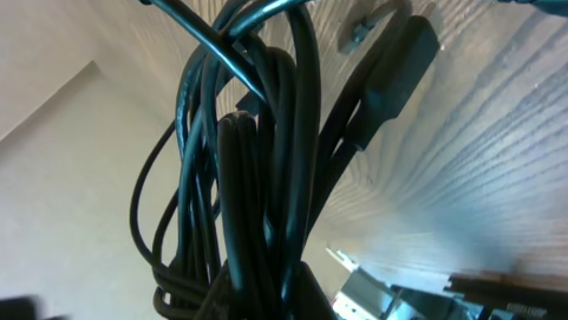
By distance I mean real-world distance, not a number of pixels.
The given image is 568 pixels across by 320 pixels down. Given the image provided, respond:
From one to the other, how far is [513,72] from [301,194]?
0.128 meters

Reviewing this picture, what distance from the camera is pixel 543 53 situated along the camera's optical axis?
0.144 m

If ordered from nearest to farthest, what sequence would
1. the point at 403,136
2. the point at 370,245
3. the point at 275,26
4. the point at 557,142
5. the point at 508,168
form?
the point at 557,142 < the point at 508,168 < the point at 275,26 < the point at 403,136 < the point at 370,245

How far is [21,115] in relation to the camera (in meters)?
0.803

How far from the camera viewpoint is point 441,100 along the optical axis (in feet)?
0.677

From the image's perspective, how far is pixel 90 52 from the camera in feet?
2.542

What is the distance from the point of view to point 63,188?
873 mm

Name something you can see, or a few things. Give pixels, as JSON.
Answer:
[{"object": "cables", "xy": [260, 141]}]

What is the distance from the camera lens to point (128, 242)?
2.839ft

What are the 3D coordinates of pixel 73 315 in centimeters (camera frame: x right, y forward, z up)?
(-44.7, 82.5, -33.1)

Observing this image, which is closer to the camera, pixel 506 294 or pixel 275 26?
pixel 275 26

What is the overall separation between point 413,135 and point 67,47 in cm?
77.0

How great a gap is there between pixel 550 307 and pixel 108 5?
0.531 metres

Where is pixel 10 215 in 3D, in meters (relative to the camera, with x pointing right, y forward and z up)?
(-0.608, 0.848, -0.123)

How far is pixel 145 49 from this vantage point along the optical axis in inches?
19.33

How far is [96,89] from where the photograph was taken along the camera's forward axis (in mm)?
920

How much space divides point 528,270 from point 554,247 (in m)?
0.069

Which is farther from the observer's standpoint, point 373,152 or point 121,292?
point 121,292
